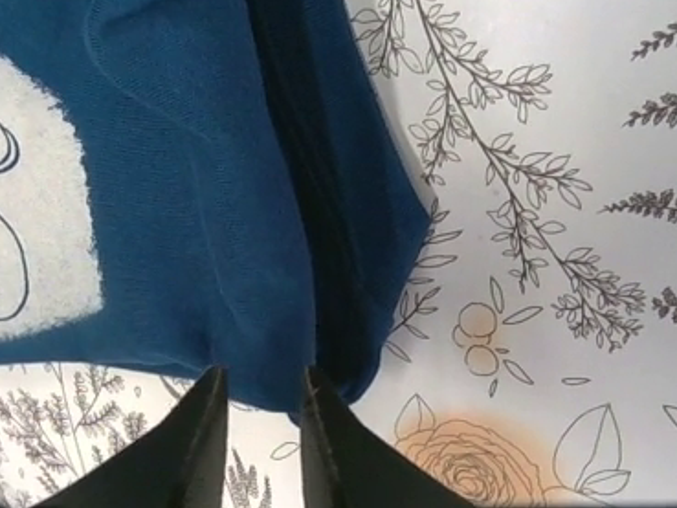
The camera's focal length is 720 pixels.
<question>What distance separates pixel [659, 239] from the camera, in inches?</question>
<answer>6.0in</answer>
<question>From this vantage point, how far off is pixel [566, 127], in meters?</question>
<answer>0.153m</answer>
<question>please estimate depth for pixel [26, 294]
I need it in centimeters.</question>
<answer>21.0cm</answer>
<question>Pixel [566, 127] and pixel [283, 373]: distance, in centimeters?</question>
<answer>7.9cm</answer>
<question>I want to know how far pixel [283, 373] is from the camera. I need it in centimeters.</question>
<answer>16.0cm</answer>
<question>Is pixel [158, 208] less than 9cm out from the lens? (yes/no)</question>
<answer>no</answer>
